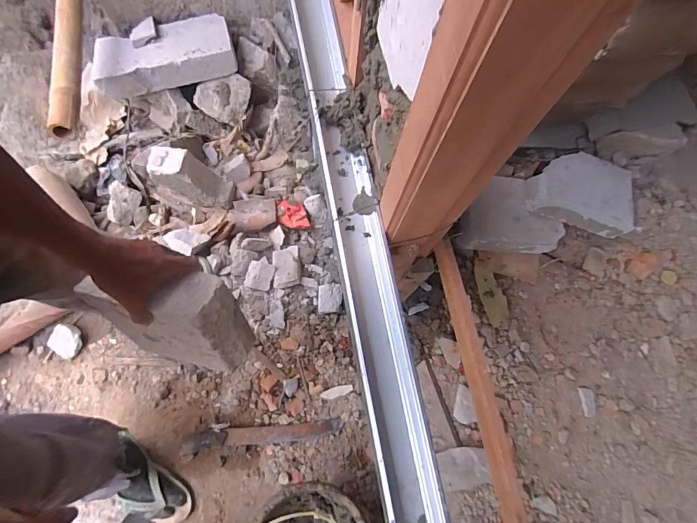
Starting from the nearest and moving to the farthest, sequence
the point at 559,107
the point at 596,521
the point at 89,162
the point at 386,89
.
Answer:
the point at 386,89 < the point at 596,521 < the point at 559,107 < the point at 89,162

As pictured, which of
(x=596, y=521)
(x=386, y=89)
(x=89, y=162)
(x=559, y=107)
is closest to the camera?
(x=386, y=89)

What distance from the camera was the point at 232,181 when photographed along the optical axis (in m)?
1.116

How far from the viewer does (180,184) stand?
39.96 inches

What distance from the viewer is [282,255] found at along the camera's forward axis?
3.526ft

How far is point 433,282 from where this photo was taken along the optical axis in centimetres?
105.0

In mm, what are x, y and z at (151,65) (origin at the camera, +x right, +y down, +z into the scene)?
(-533, -530, 1057)

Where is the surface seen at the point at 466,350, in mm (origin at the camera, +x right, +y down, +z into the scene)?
(183, 138, 605)

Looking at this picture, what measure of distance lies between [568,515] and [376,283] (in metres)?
0.776

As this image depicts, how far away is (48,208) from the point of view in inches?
16.66

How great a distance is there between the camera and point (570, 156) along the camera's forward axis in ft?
3.480

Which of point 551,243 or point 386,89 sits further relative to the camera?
point 551,243

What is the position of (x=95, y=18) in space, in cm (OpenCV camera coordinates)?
(-77.8, -74.7, 120.2)

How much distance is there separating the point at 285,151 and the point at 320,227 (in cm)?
27.5

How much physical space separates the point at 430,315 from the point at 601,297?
1.546 feet

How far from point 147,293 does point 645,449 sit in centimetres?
115.1

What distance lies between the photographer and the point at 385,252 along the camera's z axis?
57.8 centimetres

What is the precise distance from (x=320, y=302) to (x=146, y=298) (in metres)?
0.565

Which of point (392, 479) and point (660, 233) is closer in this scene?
point (392, 479)

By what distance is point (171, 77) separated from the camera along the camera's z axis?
108.3 cm

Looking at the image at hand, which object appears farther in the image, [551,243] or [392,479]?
[551,243]

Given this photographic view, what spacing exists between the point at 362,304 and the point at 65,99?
0.817 m

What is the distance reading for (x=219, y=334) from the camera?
0.562 metres
